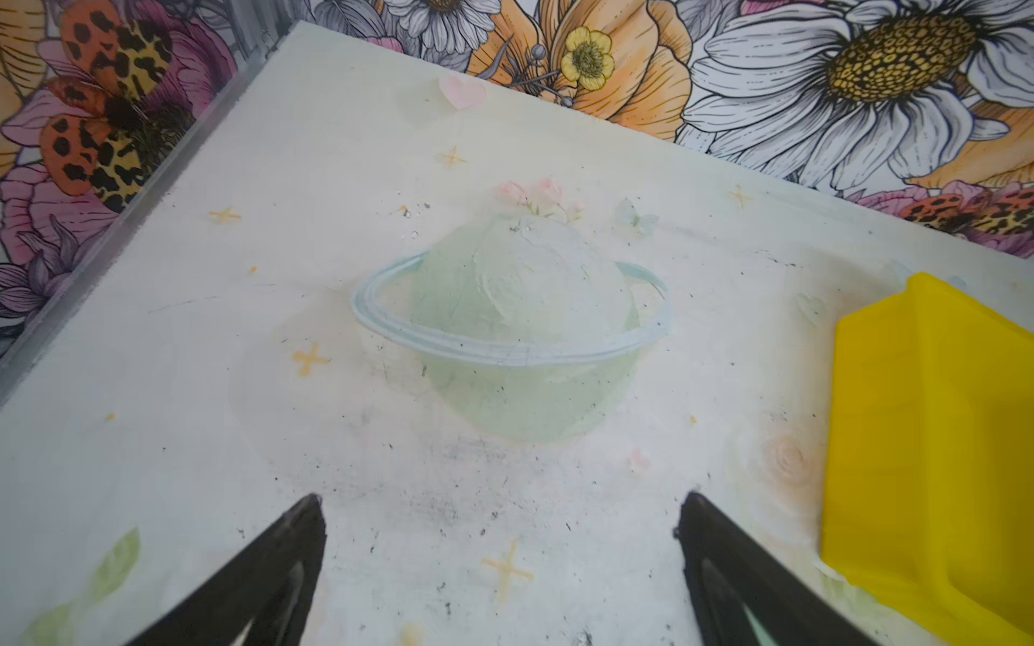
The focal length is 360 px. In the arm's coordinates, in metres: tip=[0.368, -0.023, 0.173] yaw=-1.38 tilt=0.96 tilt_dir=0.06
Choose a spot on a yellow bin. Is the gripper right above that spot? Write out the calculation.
Yellow bin: at (928, 510)
Spot straight below the gripper: (456, 519)
Error right in the picture ~ 0.273 m
Error up in the picture ~ 0.002 m
Picture right, in the arm's axes = (cos(yaw), sin(yaw)) = (cos(-1.38), sin(-1.38)) = (0.190, -0.982)
Picture up, in the arm's axes = (-sin(yaw), cos(yaw)) = (0.982, 0.190)
Move = error right * picture right + error up * picture up = 0.273 * (0.190, -0.982) + 0.002 * (0.982, 0.190) = (0.054, -0.268) m
Target = tip + move = (0.368, -0.023) + (0.054, -0.268) = (0.422, -0.291) m
Distance to move = sqrt(0.054**2 + (-0.268)**2) = 0.273 m
Lined up (within 0.02 m)? 0.273 >= 0.02, so no
